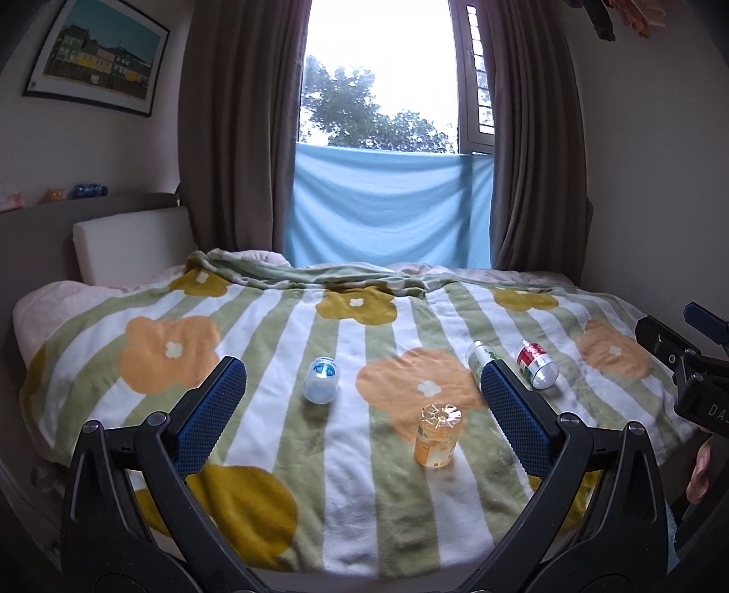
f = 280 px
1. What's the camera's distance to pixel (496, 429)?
37.0 centimetres.
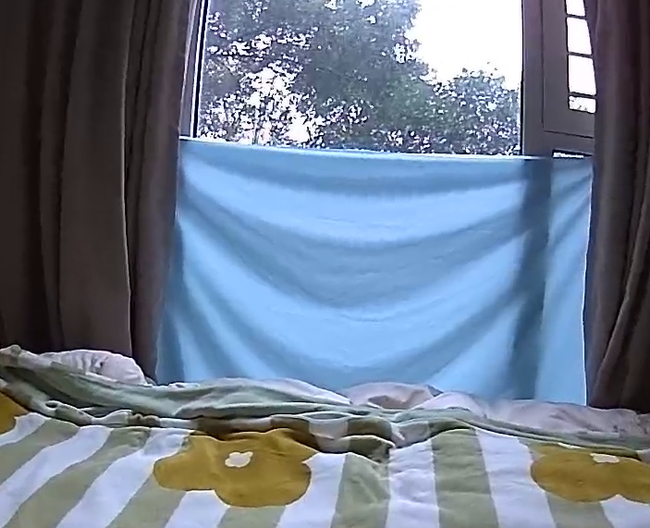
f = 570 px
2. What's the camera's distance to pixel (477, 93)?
140.0 centimetres.
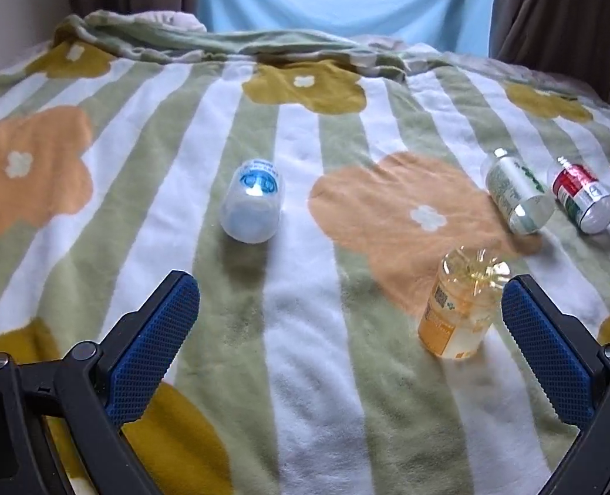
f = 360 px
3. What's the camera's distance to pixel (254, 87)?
62.5 centimetres.
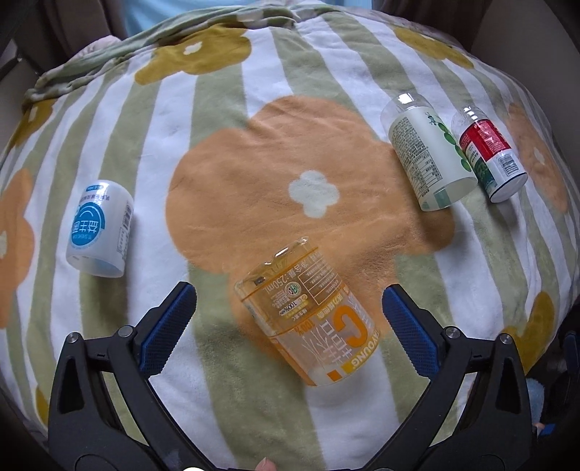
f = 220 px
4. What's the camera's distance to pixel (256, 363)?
13.9 centimetres.
